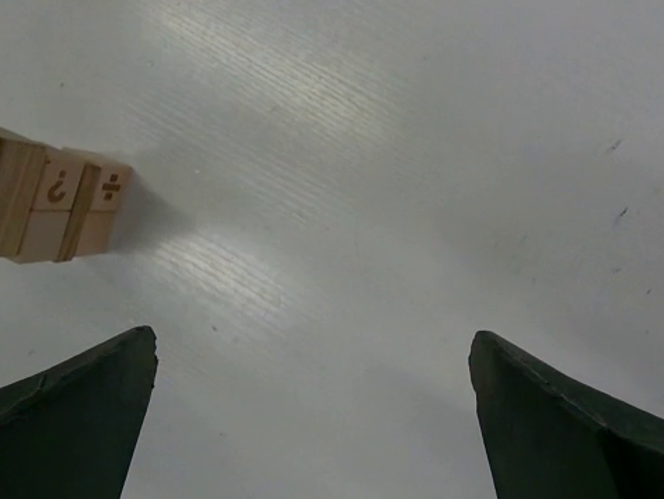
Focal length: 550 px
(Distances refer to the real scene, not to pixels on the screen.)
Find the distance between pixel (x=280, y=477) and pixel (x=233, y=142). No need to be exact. 21 cm
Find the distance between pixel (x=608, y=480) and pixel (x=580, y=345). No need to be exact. 25 cm
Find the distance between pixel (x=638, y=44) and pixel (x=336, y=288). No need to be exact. 20 cm
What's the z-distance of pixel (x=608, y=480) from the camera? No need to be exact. 7 cm
